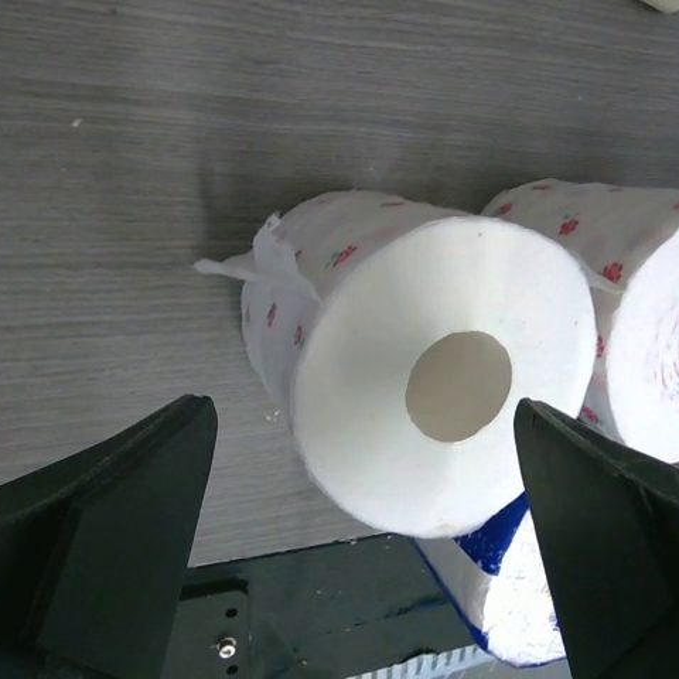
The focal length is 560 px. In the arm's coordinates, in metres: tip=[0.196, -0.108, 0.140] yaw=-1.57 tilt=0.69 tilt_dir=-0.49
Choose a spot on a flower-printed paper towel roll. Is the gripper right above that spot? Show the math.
Flower-printed paper towel roll: pixel (405, 321)
Going straight down, the gripper lands at: (347, 393)
Error right in the image ≈ 0.018 m
Error up in the image ≈ 0.020 m
Image right, in the arm's axes = (cos(yaw), sin(yaw)) = (cos(-1.57), sin(-1.57)) = (0.001, -1.000)
Image up, in the arm's axes = (-sin(yaw), cos(yaw)) = (1.000, 0.001)
Move = error right × image right + error up × image up = 0.018 × (0.001, -1.000) + 0.020 × (1.000, 0.001) = (0.020, -0.018) m
Goal = tip + move = (0.196, -0.108) + (0.020, -0.018) = (0.216, -0.126) m
Distance to move = √(0.020² + (-0.018)²) = 0.027 m
Lined up (within 0.02 m)? 0.027 ≥ 0.02, so no
